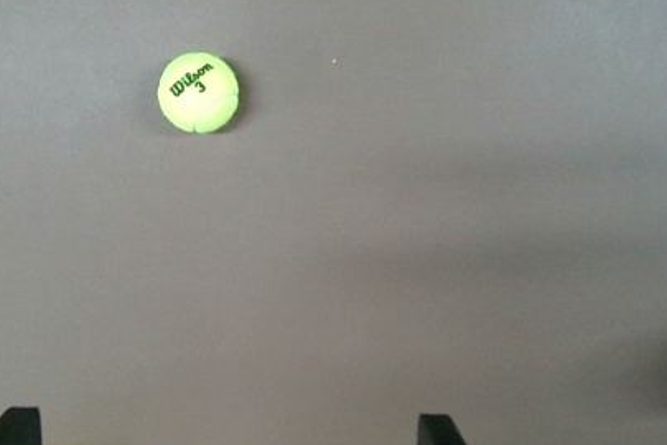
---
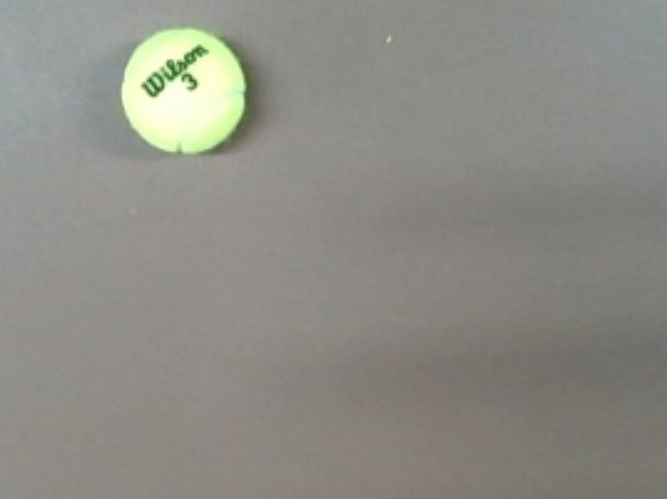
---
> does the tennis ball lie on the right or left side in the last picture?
left
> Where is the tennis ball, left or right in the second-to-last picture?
left
